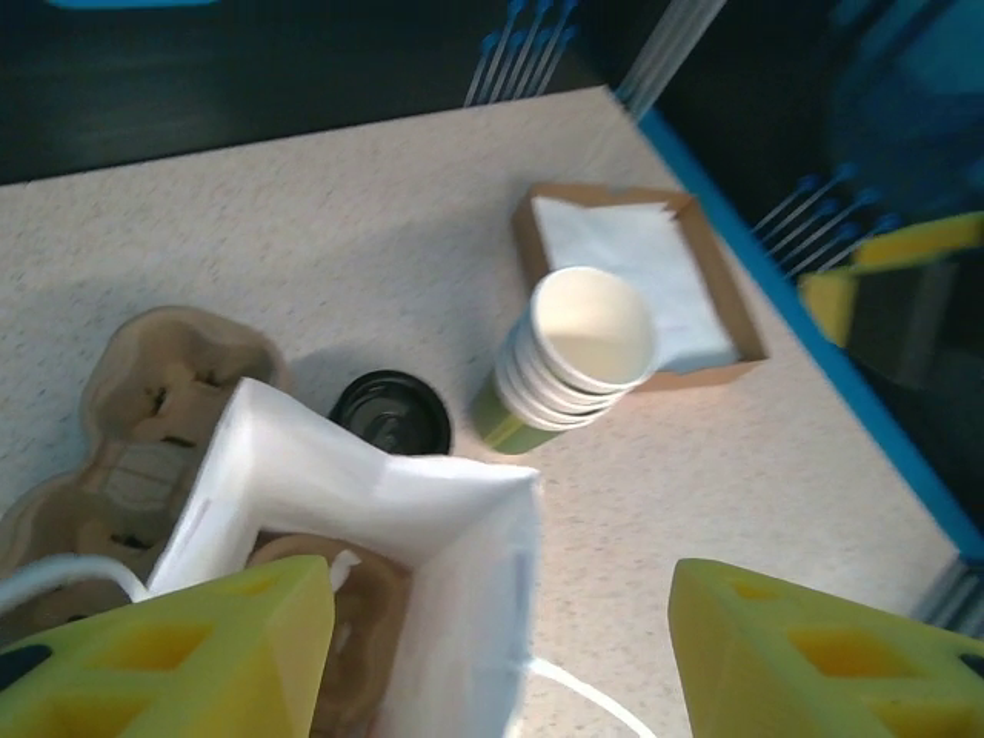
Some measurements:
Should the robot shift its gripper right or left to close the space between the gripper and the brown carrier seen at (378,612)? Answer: left
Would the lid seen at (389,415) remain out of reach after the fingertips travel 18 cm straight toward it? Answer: yes
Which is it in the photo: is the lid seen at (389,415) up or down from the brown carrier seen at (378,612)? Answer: up
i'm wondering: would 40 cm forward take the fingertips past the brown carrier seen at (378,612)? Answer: yes
